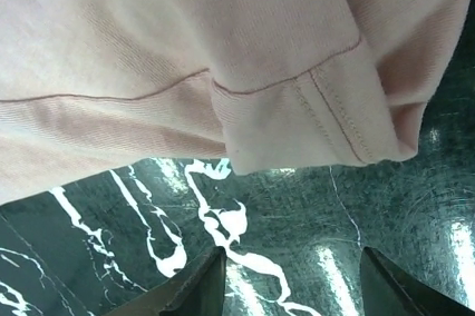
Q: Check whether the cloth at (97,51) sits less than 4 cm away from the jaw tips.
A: No.
